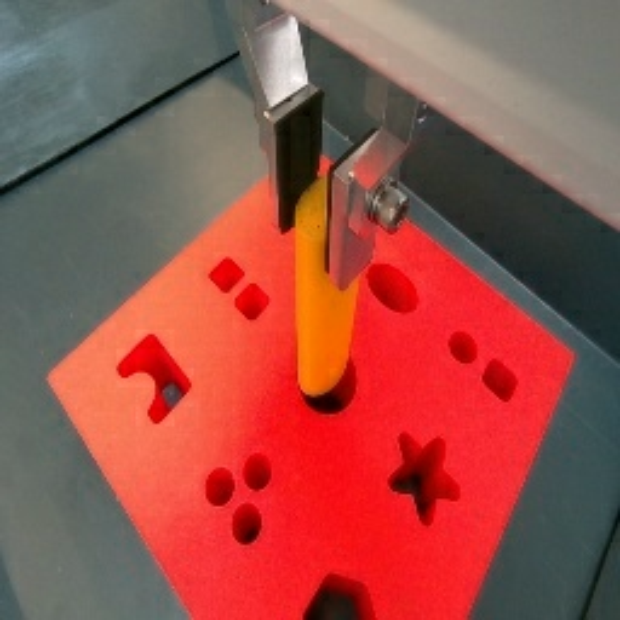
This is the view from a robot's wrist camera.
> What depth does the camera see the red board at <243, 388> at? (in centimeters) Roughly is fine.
22 cm.
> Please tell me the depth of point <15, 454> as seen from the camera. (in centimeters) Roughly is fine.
25 cm.
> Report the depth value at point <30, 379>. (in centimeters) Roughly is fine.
27 cm.
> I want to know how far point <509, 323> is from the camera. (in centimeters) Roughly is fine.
24 cm.
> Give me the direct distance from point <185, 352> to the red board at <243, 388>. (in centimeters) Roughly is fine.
4 cm.
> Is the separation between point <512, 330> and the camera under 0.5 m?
Yes.
